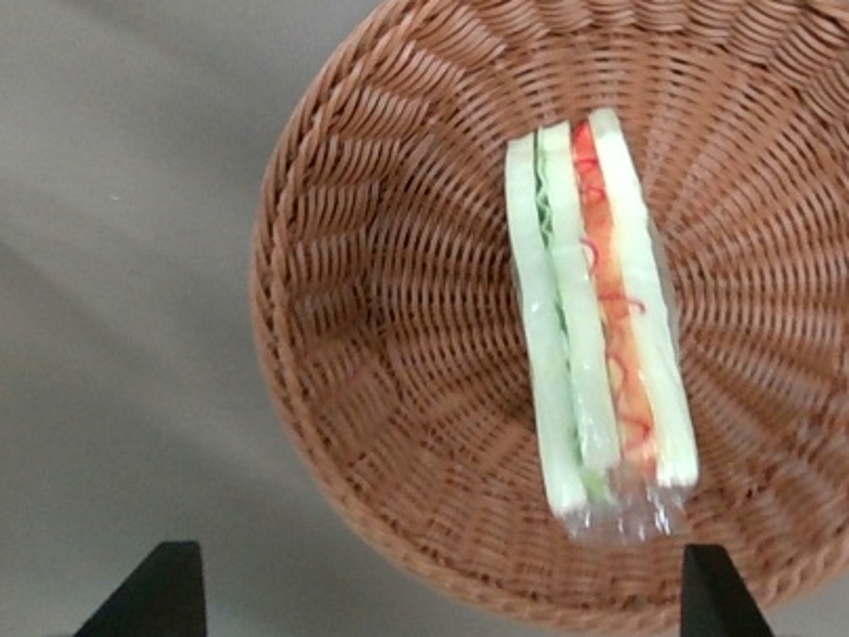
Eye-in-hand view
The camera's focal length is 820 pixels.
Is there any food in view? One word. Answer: Yes
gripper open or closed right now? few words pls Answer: Open, fingers wide apart
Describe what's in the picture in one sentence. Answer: A plastic-wrapped sandwich sits in a round brown wicker basket on a grey surface, with two dark gripper fingers at the bottom edge of the view.
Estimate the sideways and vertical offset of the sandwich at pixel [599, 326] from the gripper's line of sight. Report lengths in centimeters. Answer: right by 4.4 cm; up by 2.2 cm
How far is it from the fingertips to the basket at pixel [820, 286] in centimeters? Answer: 24.2 cm
